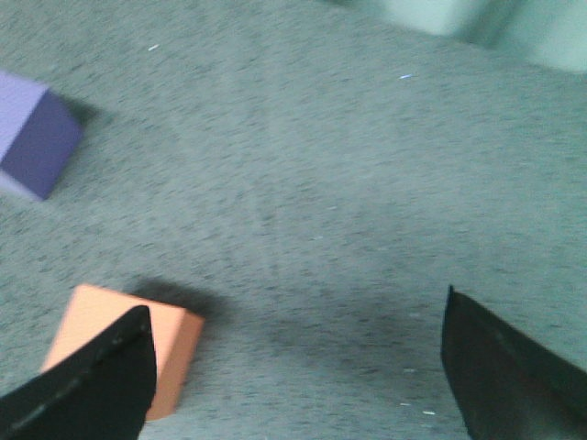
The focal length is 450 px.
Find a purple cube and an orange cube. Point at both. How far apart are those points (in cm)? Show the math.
Purple cube: pixel (39, 132), depth: about 29.8 cm
Orange cube: pixel (94, 306), depth: about 24.8 cm
Gap across the image: about 11.8 cm
Depth gap = 29.8 - 24.8 = 5.0 cm
Total distance = sqrt(gap across the image^2 + depth gap^2) = sqrt(11.8^2 + 5.0^2) = 12.8 cm
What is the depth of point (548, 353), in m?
0.08
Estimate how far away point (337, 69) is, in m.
0.38
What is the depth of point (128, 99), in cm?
35.9
